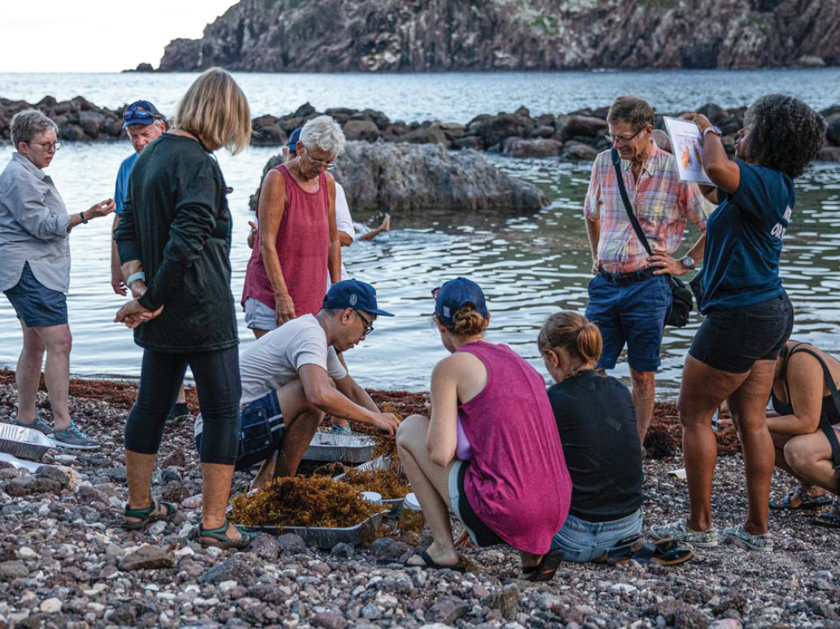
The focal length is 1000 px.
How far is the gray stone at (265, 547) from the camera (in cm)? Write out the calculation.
Edges: (251, 540), (280, 552)
Actual size ≈ 14.1 cm
Size in pixels = √((280 - 251)² + (552 - 540)²) = 31 px
Depth = focal length × actual size / size in pixels = 1000 × 14.1 / 31 = 454.8 cm
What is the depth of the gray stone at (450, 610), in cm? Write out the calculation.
Edges: (426, 611), (468, 610)
Actual size ≈ 16.4 cm
Size in pixels = √((468 - 426)² + (611 - 610)²) = 42 px
Depth = focal length × actual size / size in pixels = 1000 × 16.4 / 42 = 390.5 cm
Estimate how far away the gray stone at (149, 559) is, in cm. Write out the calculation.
Edges: (119, 560), (175, 557)
Actual size ≈ 23.1 cm
Size in pixels = √((175 - 119)² + (560 - 557)²) = 56 px
Depth = focal length × actual size / size in pixels = 1000 × 23.1 / 56 = 412.5 cm
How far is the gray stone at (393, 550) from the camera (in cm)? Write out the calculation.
Edges: (369, 550), (412, 550)
Actual size ≈ 20.2 cm
Size in pixels = 412 - 369 = 43 px
Depth = focal length × actual size / size in pixels = 1000 × 20.2 / 43 = 469.8 cm
